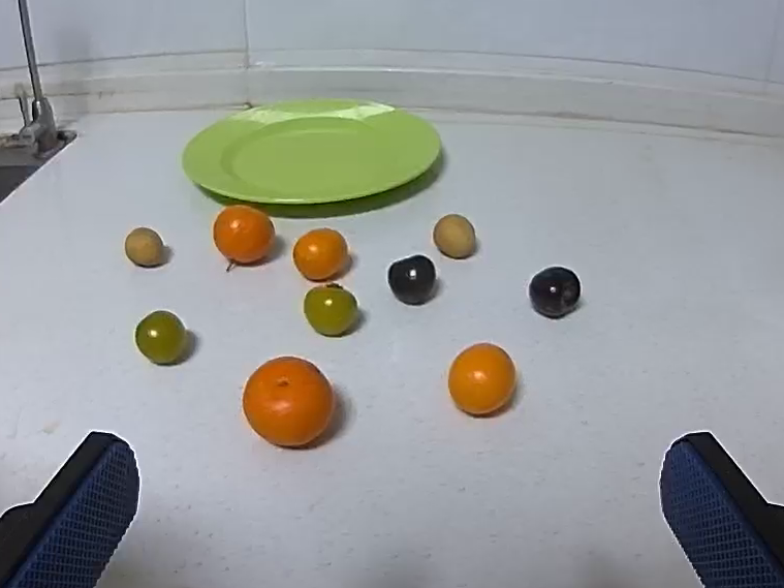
the depth move for the biggest orange seen at (288,400) to reach the plate seen at (311,152), relative to the camera, is farther
The smaller orange seen at (481,379), compared to the plate seen at (311,152), appears on the right side in the image.
Since the smaller orange seen at (481,379) won't move, the biggest orange seen at (288,400) must go to the right in the image to meet it.
The smaller orange seen at (481,379) is the target; the vertical direction the plate seen at (311,152) needs to travel in the image is down.
Pushing the smaller orange seen at (481,379) to the plate seen at (311,152) moves it, in depth from the camera, farther
Vertical direction in the photo, the biggest orange seen at (288,400) to the plate seen at (311,152): up.
